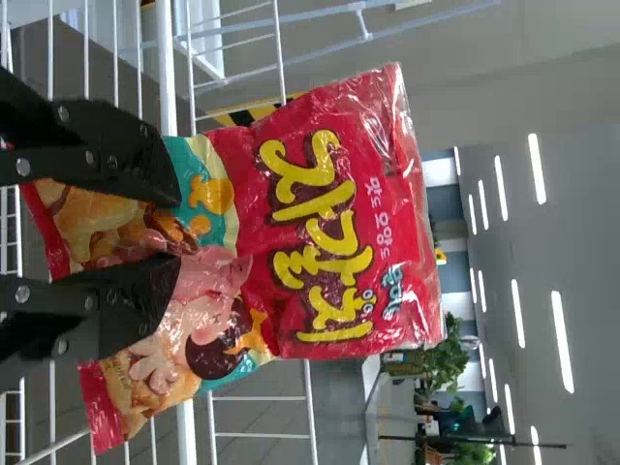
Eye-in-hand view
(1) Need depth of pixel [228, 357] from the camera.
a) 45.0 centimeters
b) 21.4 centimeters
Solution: b) 21.4 centimeters
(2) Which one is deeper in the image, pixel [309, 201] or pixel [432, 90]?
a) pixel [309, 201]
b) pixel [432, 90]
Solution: b) pixel [432, 90]
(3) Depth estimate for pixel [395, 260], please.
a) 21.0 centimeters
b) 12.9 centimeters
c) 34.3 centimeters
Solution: a) 21.0 centimeters
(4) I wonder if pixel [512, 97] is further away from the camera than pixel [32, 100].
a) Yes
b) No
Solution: a) Yes
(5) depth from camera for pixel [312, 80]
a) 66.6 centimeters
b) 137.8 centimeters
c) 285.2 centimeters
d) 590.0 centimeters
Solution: b) 137.8 centimeters
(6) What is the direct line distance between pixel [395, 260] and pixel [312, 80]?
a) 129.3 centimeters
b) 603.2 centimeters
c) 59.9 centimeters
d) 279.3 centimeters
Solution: a) 129.3 centimeters
